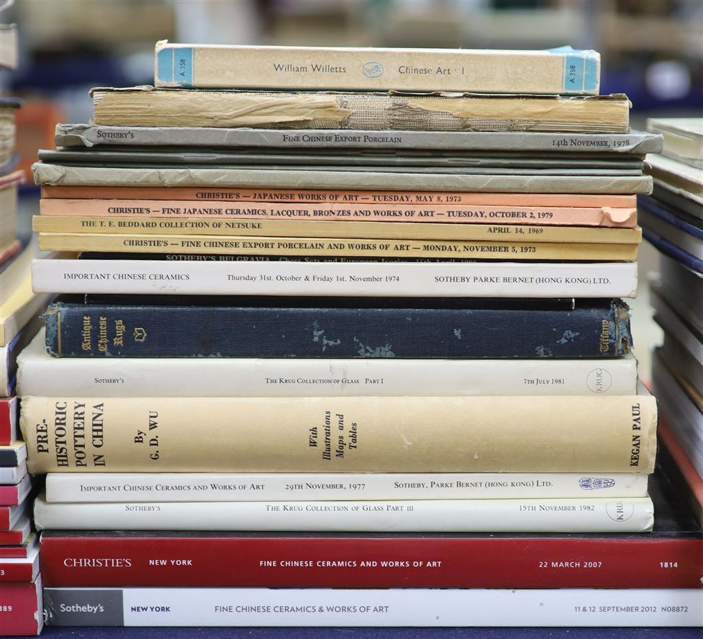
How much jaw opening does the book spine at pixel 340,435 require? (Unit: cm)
3 centimetres
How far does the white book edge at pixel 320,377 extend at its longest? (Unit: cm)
25 centimetres
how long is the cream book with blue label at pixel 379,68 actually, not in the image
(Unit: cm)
18 centimetres
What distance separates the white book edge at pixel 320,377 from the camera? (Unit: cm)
51 centimetres
